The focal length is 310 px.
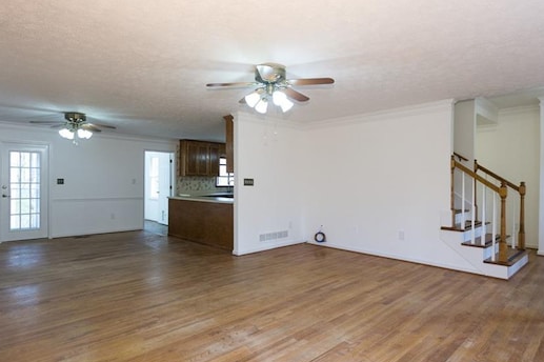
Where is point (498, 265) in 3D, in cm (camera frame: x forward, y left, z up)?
(418, -287, -108)

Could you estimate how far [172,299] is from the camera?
3.22m

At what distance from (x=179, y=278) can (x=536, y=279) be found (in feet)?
14.7

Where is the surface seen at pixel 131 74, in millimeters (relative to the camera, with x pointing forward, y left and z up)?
(3238, 1483, 1118)

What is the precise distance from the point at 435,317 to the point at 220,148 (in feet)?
23.1

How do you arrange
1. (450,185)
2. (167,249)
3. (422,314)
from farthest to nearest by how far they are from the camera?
1. (167,249)
2. (450,185)
3. (422,314)

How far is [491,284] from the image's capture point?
391 centimetres

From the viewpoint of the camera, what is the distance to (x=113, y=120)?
5714 millimetres

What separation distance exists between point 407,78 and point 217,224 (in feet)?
12.6

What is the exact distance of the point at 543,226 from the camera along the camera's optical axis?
539 cm

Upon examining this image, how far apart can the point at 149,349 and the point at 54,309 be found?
135 centimetres

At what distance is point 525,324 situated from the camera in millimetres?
2837

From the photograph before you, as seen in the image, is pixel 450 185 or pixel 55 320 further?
pixel 450 185

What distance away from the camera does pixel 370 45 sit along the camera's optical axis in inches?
105

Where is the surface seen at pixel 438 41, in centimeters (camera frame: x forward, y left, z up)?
(263, -132, 111)

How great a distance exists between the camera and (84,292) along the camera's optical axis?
11.0 feet

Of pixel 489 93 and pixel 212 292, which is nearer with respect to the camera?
pixel 212 292

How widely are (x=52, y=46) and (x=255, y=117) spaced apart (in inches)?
128

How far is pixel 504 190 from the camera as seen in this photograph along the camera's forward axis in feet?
13.8

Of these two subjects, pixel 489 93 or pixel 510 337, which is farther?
pixel 489 93

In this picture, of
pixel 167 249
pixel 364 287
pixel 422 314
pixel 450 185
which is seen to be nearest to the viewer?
pixel 422 314

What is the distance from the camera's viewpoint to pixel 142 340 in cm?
237

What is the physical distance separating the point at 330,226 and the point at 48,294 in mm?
4500
